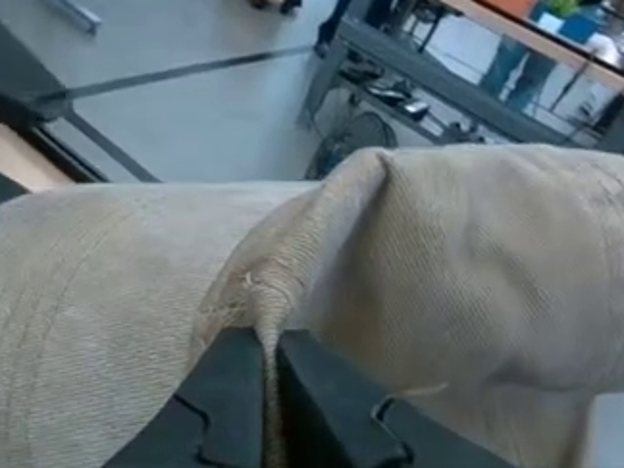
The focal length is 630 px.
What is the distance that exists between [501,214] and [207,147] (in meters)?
2.471

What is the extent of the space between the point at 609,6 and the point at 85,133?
1774 millimetres

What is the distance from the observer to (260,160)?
104.30 inches

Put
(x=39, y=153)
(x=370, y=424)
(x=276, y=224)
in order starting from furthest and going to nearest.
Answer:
(x=39, y=153)
(x=276, y=224)
(x=370, y=424)

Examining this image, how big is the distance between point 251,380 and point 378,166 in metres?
0.074

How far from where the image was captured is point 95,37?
2.919 meters

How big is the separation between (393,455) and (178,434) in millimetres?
22

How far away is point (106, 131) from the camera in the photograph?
7.615 feet

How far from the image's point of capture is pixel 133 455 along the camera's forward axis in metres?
0.058

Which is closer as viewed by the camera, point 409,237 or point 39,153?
point 409,237

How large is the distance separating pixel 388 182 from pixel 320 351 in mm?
59

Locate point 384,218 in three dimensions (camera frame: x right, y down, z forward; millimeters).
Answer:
(15, -3, 140)

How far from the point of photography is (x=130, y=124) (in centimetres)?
242.8

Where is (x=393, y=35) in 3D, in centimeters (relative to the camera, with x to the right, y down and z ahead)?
(28.9, -73.3, 239.0)

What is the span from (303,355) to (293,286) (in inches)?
0.87

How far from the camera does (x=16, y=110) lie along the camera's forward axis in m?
0.134

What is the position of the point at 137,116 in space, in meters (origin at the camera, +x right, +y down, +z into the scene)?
(-0.728, -0.490, 2.511)

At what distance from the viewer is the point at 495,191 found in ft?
0.499

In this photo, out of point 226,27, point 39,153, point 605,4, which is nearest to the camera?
point 39,153

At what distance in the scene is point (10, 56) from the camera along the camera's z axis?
13.9cm

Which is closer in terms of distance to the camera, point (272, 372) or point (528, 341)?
point (272, 372)

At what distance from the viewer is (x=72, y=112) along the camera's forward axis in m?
2.315
